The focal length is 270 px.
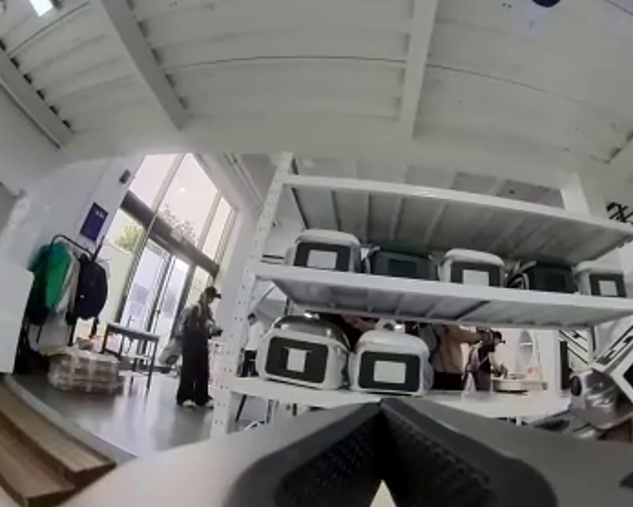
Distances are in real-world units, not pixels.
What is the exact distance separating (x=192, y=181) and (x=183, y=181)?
25.1 cm

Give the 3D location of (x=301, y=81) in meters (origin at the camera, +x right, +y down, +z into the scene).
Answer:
(-0.129, -1.171, 1.737)

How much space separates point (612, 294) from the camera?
0.833 m

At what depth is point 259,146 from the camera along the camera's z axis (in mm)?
2040

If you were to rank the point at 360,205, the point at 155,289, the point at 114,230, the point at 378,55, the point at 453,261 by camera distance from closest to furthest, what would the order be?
the point at 453,261 < the point at 360,205 < the point at 378,55 < the point at 114,230 < the point at 155,289

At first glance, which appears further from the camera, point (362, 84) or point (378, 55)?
point (362, 84)

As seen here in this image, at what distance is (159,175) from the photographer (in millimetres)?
4154

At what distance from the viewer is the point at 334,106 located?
1.882 metres

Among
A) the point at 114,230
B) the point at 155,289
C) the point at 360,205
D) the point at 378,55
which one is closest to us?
the point at 360,205

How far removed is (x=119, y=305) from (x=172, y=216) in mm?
1684

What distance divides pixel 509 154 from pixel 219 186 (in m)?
5.074

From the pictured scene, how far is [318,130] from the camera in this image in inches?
78.06

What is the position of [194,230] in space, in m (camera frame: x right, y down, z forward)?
(-2.294, -0.436, 5.093)

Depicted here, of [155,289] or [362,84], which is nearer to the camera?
[362,84]

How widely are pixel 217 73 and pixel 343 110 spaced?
93.4 centimetres

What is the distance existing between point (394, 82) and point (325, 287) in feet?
4.641

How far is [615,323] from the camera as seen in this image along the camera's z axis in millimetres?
991

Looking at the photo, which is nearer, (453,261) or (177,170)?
(453,261)

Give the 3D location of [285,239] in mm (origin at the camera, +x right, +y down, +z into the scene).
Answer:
(-654, -290, 5842)

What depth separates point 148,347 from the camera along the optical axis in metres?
3.568

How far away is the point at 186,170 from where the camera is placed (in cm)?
476.1

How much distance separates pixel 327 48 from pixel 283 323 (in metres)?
1.580

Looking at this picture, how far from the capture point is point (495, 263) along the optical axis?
1.039 meters
